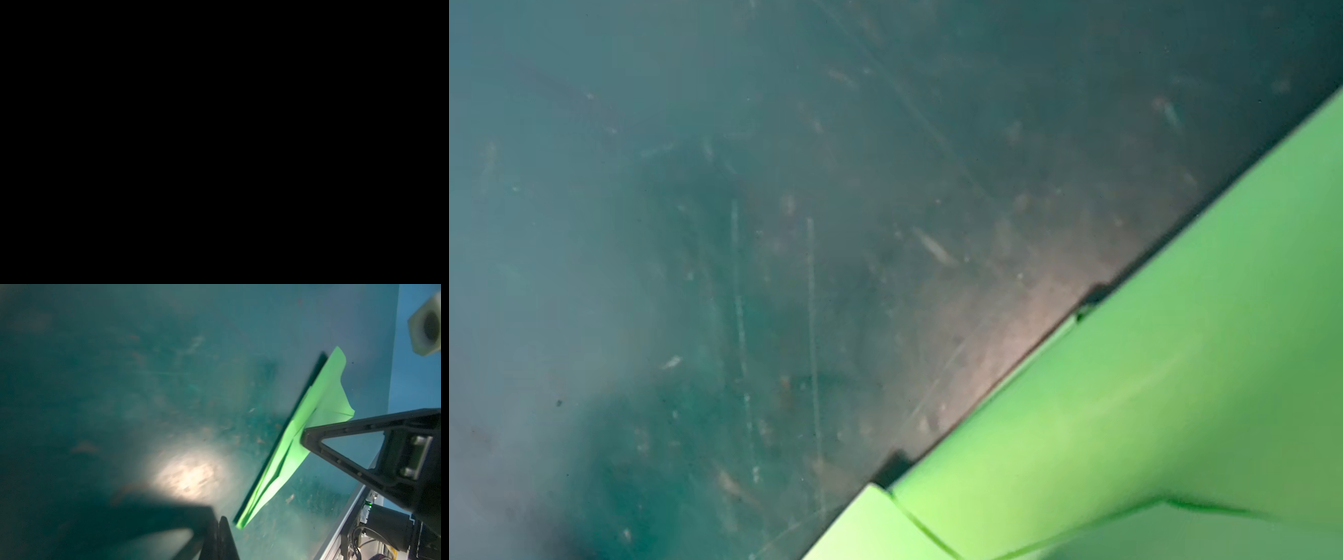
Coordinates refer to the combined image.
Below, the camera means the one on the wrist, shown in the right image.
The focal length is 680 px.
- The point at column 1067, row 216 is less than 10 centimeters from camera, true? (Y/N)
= Y
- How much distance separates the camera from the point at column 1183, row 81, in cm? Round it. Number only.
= 7
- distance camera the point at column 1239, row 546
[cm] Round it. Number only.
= 7
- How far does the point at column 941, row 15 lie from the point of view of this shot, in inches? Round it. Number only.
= 3
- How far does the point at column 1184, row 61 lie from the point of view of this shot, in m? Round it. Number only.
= 0.07
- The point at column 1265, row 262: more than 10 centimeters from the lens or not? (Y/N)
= N
